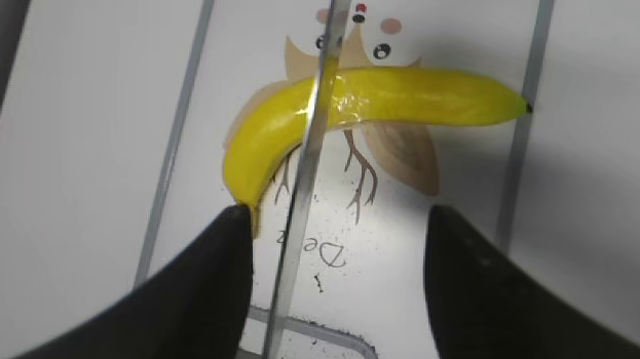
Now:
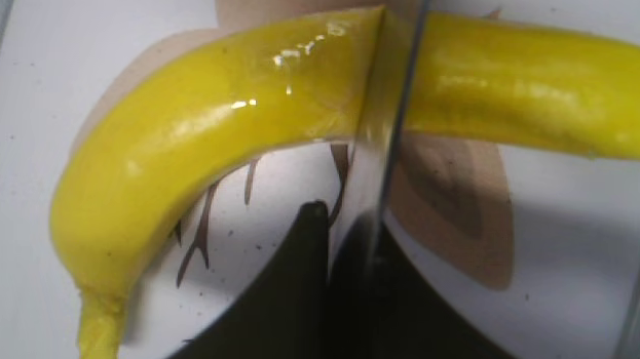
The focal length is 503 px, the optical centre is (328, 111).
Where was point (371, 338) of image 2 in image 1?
on the gripper
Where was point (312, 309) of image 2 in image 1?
on the gripper
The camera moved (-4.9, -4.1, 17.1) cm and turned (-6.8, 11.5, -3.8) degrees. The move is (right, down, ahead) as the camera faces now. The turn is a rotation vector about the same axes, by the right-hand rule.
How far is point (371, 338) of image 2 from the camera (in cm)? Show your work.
Match in image 1: it moves with the camera, so can't triangulate
Estimated depth ≈ 7.0 cm
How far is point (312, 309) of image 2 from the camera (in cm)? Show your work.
Match in image 1: it moves with the camera, so can't triangulate
Estimated depth ≈ 7.7 cm
